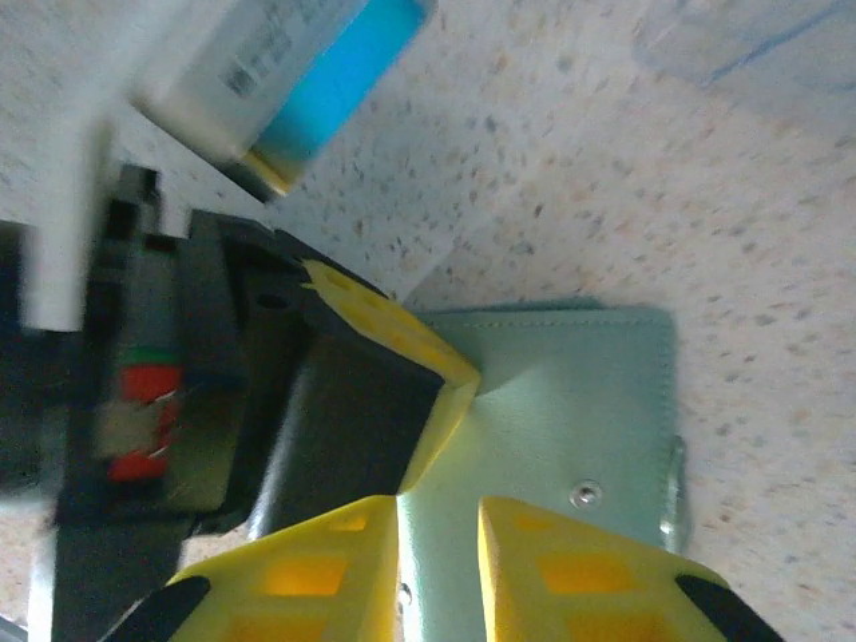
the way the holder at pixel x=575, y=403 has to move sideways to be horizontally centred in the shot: left.
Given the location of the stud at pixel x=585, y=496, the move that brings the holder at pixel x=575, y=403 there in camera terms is 0.3 cm right, 2.9 cm down and 0.0 cm back.
